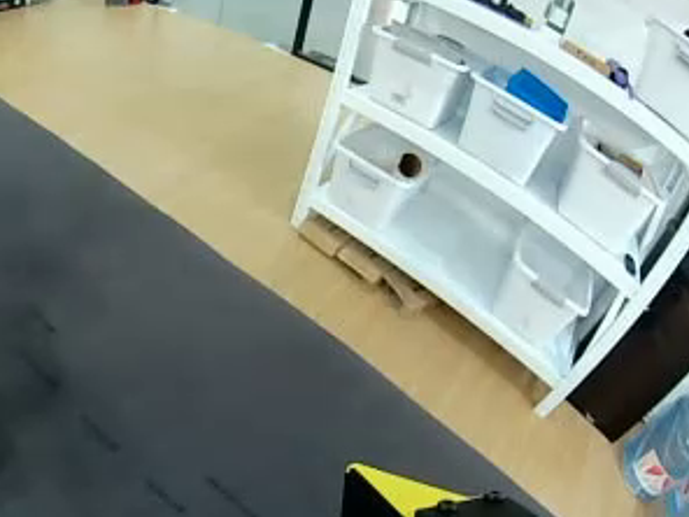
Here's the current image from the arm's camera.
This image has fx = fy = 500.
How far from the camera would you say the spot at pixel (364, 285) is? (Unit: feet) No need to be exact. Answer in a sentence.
The camera sees the spot at pixel (364, 285) at a depth of 6 feet.
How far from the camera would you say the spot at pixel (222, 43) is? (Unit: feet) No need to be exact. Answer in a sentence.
The camera sees the spot at pixel (222, 43) at a depth of 10 feet.
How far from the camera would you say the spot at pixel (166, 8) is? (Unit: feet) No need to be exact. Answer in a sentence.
The camera sees the spot at pixel (166, 8) at a depth of 12 feet.
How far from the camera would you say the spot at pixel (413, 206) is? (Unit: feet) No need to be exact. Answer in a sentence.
The camera sees the spot at pixel (413, 206) at a depth of 6 feet.
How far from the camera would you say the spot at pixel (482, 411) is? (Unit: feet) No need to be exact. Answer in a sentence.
The camera sees the spot at pixel (482, 411) at a depth of 5 feet.
